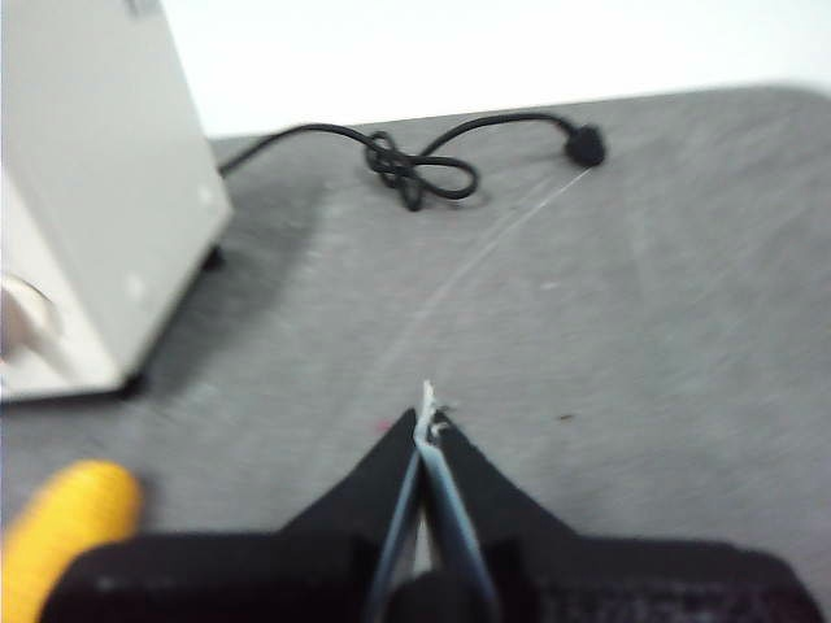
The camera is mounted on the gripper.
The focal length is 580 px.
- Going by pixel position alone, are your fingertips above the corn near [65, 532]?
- Yes
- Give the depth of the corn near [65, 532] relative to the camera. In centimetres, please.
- Approximately 23.3 centimeters
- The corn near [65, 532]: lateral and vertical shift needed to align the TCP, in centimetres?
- Left 14.3 centimeters, then down 9.5 centimeters
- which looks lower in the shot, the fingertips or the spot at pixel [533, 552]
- The spot at pixel [533, 552]
